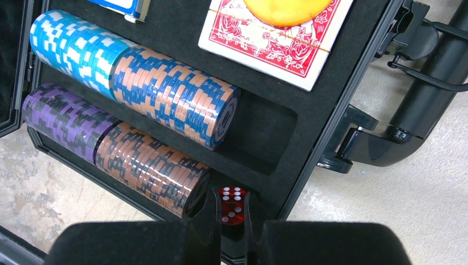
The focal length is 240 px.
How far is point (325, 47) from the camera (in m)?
0.111
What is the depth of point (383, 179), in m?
0.169
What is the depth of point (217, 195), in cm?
12.7
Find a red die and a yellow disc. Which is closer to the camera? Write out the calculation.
Red die: pixel (231, 193), depth ≈ 13.6 cm
Yellow disc: pixel (281, 13), depth ≈ 11.1 cm
Comparison: 11.1 < 13.6
Closer: yellow disc
